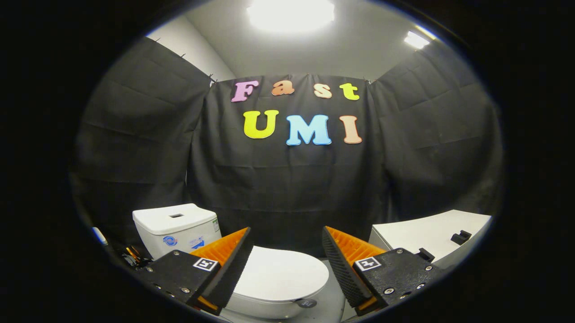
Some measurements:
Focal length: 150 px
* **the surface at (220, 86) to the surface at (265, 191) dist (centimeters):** 123.6
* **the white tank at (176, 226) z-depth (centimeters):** 32.0
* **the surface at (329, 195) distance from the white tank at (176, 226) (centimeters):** 99.3
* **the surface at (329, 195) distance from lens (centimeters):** 107.5
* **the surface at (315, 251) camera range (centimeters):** 104.1
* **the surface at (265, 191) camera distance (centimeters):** 107.2
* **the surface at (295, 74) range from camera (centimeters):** 119.5
